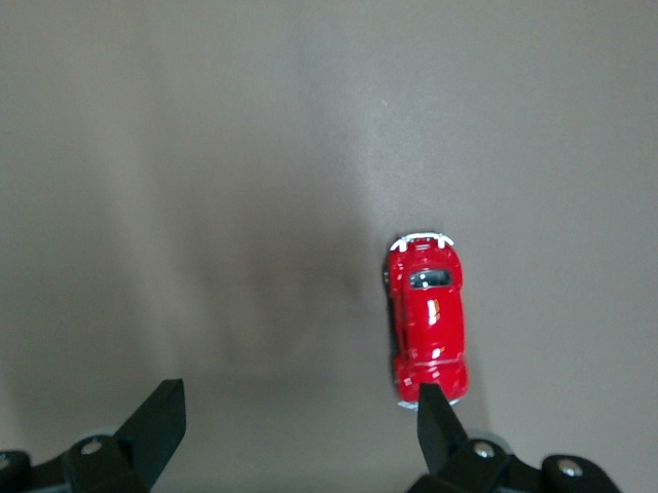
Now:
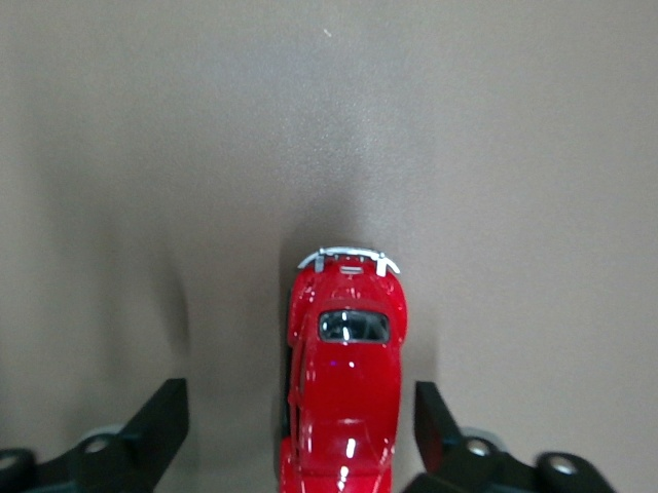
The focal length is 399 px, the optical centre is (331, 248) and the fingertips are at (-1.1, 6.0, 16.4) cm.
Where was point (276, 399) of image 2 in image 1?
[387, 332]
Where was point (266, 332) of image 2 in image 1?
[376, 290]
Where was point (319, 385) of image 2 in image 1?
[413, 317]
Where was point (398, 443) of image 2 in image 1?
[468, 350]
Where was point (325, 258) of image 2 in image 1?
[405, 242]
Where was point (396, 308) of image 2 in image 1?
[454, 266]
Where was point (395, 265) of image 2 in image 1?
[450, 239]
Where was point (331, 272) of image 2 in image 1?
[410, 250]
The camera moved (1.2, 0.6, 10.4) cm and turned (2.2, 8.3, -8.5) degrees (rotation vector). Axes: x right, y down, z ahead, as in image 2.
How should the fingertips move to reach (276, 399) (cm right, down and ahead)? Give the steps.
Match in image 1: (387, 332)
Lens distortion: small
With the camera's turn undone = (387, 332) rotated by (-2.2, -8.3, 8.5) degrees = (315, 351)
Parallax in y = 351 − 399 = -48 px
Pixels from centre = 351 − 248 = 103 px
Depth = (focal length × move down − pixels from centre × move ahead) ÷ parallax = (399 × 0.6 − 103 × 10.4) ÷ (-48) = (239.4 − 1071.2) ÷ (-48) = -831.8 ÷ (-48) = 17.3 cm
Right of the camera = (x − centre x) × depth ÷ focal length = (276 − 331) × 17.3 ÷ 399 = -2.4 cm
Down from the camera = (y − centre y) × depth ÷ focal length = (399 − 248) × 17.3 ÷ 399 = 6.5 cm
Offset = (right, down, depth) − fingertips = (-2.4, 6.5, 17.3) − (-1.1, 6.0, 16.4) = (-1.3, 0.5, 0.9) cm
If I closed now, would that point be between the fingertips? maybe
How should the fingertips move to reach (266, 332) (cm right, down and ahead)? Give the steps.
Match in image 1: (376, 290)
Lens distortion: small
With the camera's turn undone = (376, 290) rotated by (-2.2, -8.3, 8.5) degrees = (310, 307)
Parallax in x = 310 − 266 = 44 px
Pixels from centre = 310 − 331 = -21 px
Depth = (focal length × move right − pixels from centre × move ahead) ÷ parallax = (399 × 1.2 − (-21) × 10.4) ÷ 44 = (478.8 − (-218.4)) ÷ 44 = 697.2 ÷ 44 = 15.8 cm
Right of the camera = (x − centre x) × depth ÷ focal length = (266 − 331) × 15.8 ÷ 399 = -2.6 cm
Down from the camera = (y − centre y) × depth ÷ focal length = (332 − 248) × 15.8 ÷ 399 = 3.3 cm
Offset = (right, down, depth) − fingertips = (-2.6, 3.3, 15.8) − (-1.1, 6.0, 16.4) = (-1.5, -2.7, -0.6) cm
If I closed now, would that point be between the fingertips? no
